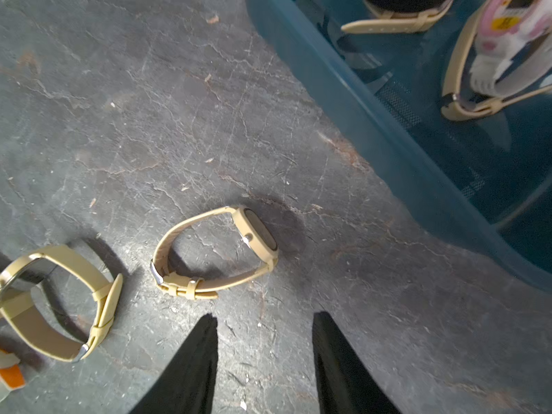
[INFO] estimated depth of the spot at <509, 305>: 15.3 cm
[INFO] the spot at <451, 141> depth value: 15.3 cm
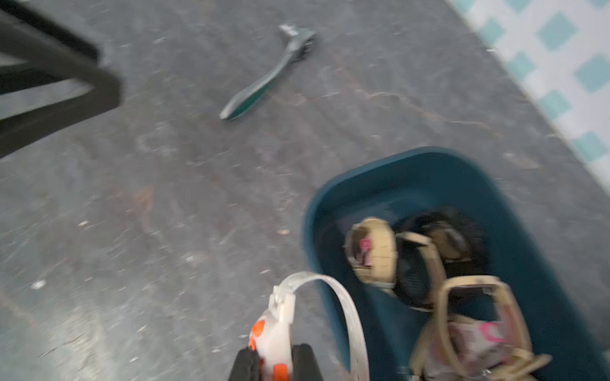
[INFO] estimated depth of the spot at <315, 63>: 36.8 cm
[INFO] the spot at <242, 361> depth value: 8.0 cm
